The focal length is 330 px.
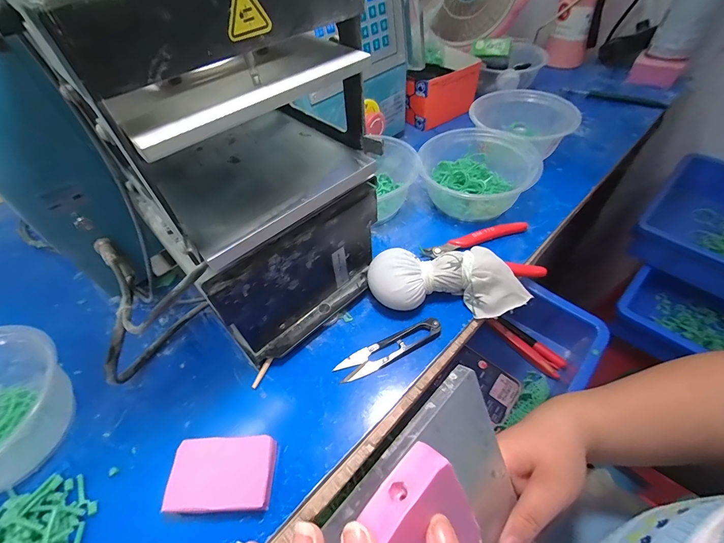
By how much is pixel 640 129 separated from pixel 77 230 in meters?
0.71

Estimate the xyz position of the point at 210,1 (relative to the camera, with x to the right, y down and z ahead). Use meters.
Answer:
(-0.061, -0.108, 0.132)

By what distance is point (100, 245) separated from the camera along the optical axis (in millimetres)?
303

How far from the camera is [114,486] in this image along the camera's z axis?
248mm

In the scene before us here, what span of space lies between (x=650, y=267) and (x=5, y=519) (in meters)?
0.84

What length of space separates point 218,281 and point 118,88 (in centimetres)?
12.3

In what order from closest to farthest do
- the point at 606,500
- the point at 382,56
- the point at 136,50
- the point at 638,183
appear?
the point at 136,50 → the point at 606,500 → the point at 382,56 → the point at 638,183

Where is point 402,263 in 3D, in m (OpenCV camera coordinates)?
(0.038, -0.007, 0.309)

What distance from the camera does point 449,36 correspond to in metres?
0.70

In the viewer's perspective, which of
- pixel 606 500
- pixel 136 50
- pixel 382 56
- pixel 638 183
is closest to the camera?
pixel 136 50

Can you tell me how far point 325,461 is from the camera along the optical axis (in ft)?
0.82

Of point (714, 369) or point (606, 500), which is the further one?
point (606, 500)

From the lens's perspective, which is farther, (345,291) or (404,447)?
(345,291)

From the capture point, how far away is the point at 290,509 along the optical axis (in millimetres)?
235

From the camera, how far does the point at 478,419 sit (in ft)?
0.62

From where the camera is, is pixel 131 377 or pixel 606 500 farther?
pixel 606 500

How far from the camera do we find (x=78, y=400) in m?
0.29

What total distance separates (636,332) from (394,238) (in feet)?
1.50

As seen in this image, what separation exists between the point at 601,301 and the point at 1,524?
4.128 ft

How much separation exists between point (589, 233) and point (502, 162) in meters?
0.65

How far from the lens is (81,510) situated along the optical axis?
0.23 metres

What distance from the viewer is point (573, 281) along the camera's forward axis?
3.285 ft

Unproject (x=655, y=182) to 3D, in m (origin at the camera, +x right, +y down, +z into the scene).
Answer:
(0.669, -0.203, 0.752)
